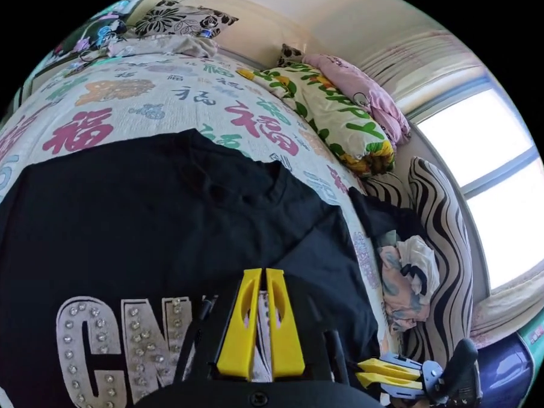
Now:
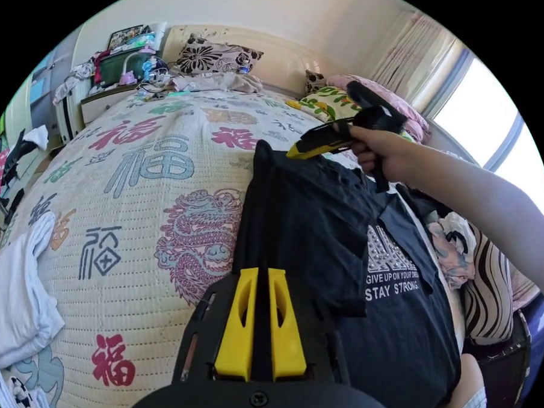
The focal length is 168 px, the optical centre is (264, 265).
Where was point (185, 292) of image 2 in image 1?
out of view
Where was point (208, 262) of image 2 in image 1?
out of view
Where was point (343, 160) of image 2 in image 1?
[260, 146]
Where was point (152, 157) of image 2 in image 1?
out of view
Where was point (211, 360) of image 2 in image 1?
on the gripper
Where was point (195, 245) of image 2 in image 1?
out of view
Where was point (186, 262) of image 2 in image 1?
out of view
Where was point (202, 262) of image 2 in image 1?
out of view
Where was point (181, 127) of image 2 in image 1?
out of view
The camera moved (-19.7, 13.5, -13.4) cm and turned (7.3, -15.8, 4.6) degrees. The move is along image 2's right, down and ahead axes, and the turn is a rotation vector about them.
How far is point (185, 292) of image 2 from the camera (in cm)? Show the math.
Same point in image 1: out of view, so can't triangulate
Depth: about 15.7 cm
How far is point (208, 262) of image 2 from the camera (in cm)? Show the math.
Same point in image 1: out of view, so can't triangulate
Depth: about 17.8 cm
